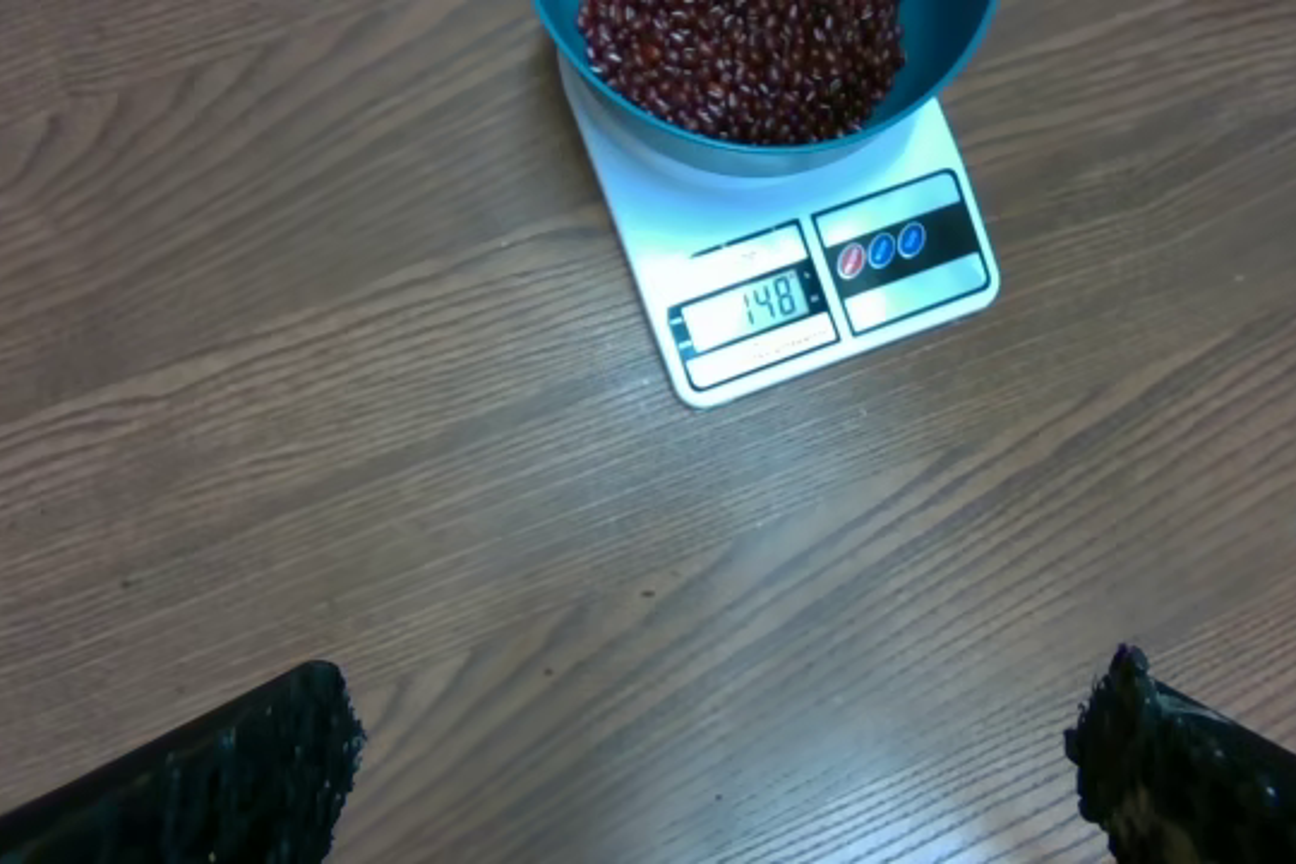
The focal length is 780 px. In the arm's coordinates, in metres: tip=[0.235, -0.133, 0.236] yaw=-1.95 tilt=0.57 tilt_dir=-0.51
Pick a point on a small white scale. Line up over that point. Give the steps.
Small white scale: pixel (793, 272)
Spot straight below the gripper: (682, 573)
Offset right in the image: about 0.045 m
Offset up in the image: about 0.129 m
Image right, in the arm's axes = (cos(yaw), sin(yaw)) = (cos(-1.95), sin(-1.95)) = (-0.370, -0.929)
Image up, in the arm's axes = (-sin(yaw), cos(yaw)) = (0.929, -0.370)
Move = offset right * image right + offset up * image up = 0.045 * (-0.370, -0.929) + 0.129 * (0.929, -0.370) = (0.103, -0.090) m
New position = tip + move = (0.235, -0.133) + (0.103, -0.090) = (0.338, -0.223) m
Length of the move = sqrt(0.103^2 + (-0.090)^2) = 0.137 m
Lined up before moving (within 0.02 m)? 0.137 >= 0.02, so no
